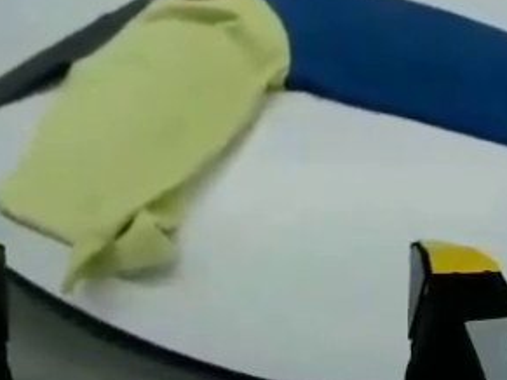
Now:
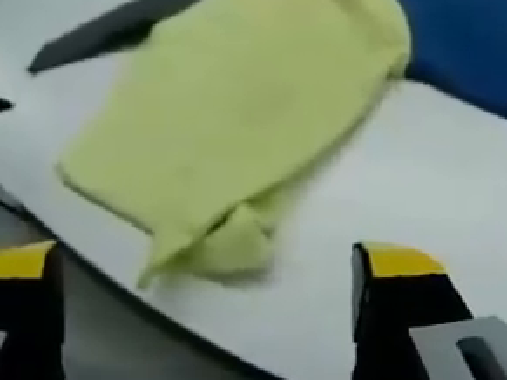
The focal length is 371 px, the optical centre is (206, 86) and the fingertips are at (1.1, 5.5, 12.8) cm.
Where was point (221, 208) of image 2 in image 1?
[125, 214]
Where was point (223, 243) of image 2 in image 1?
[130, 245]
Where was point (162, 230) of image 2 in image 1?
[80, 241]
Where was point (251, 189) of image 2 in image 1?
[149, 195]
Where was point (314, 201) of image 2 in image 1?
[208, 202]
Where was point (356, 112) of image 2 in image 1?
[239, 122]
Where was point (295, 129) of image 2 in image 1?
[187, 143]
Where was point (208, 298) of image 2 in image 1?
[121, 295]
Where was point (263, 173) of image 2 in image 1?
[161, 181]
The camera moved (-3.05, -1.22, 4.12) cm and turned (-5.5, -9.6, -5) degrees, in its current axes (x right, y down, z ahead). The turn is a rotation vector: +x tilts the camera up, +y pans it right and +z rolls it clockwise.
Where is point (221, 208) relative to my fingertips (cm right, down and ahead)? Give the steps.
In image 1: (125, 214)
Lens distortion: too large to triangulate
Depth by eye ~ 21.9 cm
Right of the camera ~ 0.9 cm
Down from the camera ~ 7.5 cm
Offset = (right, down, depth) - fingertips = (0.9, 7.5, 21.9) - (1.1, 5.5, 12.8) = (-0.2, 2.0, 9.1) cm
Between the fingers? no
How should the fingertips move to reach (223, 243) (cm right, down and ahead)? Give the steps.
In image 1: (130, 245)
Lens distortion: too large to triangulate
Depth by eye ~ 21.1 cm
Right of the camera ~ 1.1 cm
Down from the camera ~ 9.5 cm
Offset = (right, down, depth) - fingertips = (1.1, 9.5, 21.1) - (1.1, 5.5, 12.8) = (0.0, 4.0, 8.3) cm
Between the fingers? no
